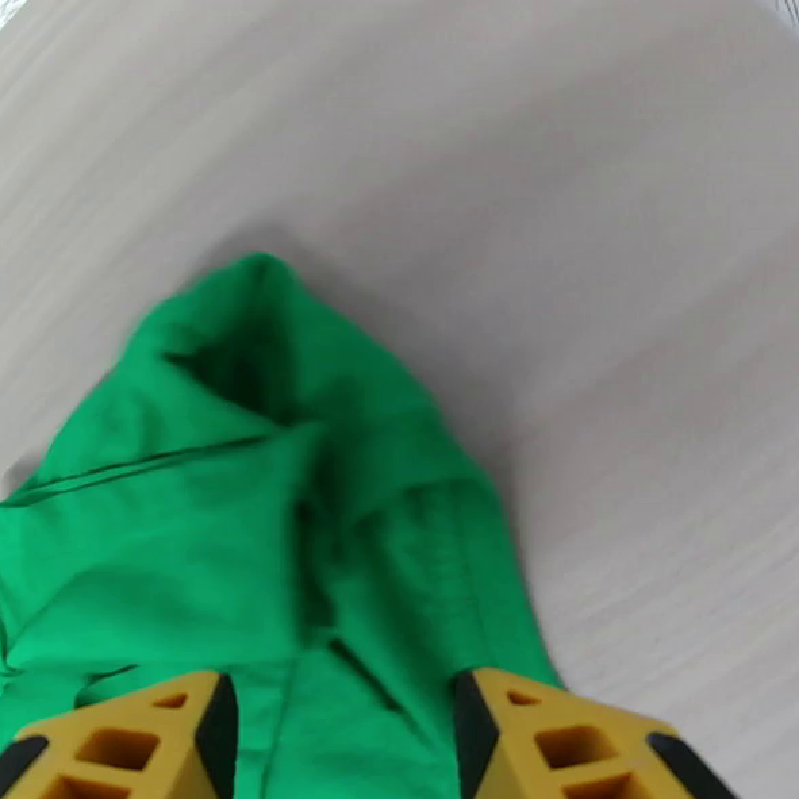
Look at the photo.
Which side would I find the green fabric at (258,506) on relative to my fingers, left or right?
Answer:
I'd say left.
